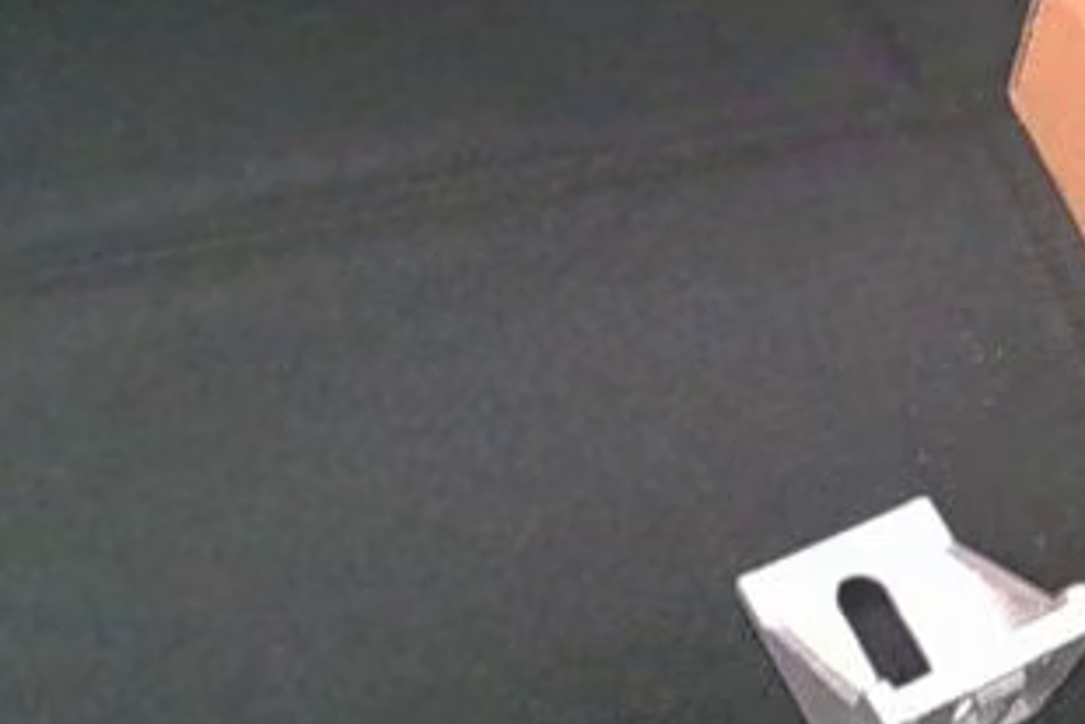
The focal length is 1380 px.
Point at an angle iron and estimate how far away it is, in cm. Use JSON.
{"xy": [915, 641], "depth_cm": 22.1}
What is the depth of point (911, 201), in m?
0.274
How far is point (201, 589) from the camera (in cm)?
22.1
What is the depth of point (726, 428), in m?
0.243
